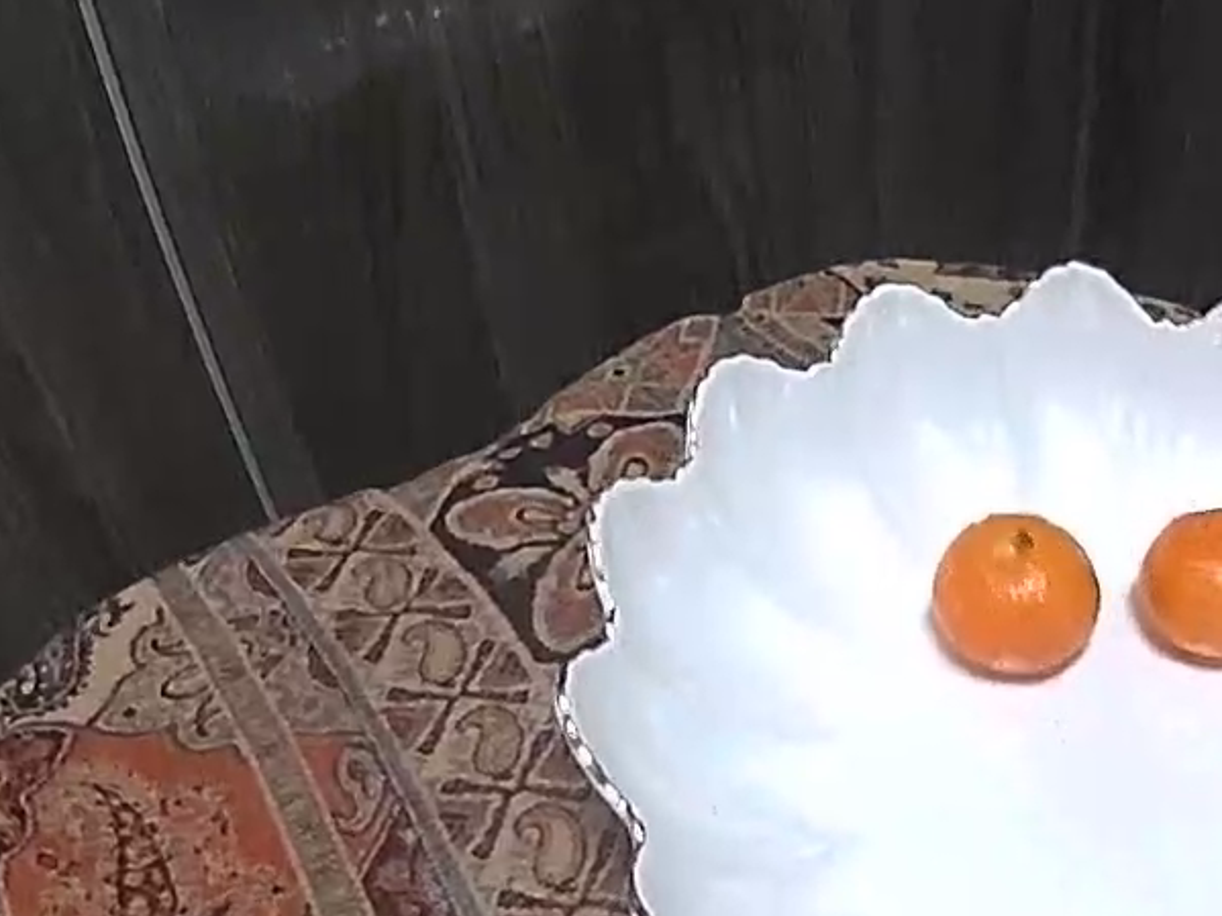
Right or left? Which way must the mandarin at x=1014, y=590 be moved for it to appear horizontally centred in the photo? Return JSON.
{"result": "left"}
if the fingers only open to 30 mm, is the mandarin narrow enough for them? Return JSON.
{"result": false}
